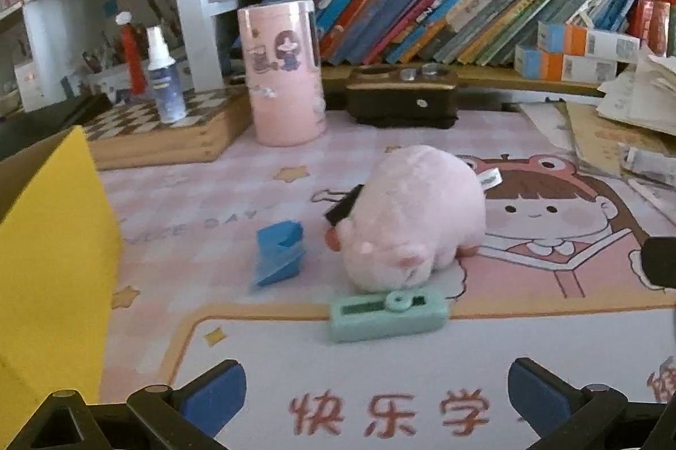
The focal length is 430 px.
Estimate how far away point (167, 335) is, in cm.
25.1
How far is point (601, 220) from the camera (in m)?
0.325
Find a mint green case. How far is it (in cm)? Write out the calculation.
Position in the image: (386, 315)
Endpoints: (329, 322), (449, 306)
Apparent size = √((449 - 329)² + (322 - 306)²) = 121 px
True size ≈ 6.9 cm
Distance from the camera = focal length · true size / apparent size = 430 · 6.9 / 121 = 24.5 cm
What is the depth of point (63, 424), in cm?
7.2
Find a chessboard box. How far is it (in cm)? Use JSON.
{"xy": [174, 131], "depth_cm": 43.0}
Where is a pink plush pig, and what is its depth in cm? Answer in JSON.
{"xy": [413, 215], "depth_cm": 23.6}
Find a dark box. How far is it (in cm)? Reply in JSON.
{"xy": [403, 96], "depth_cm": 46.4}
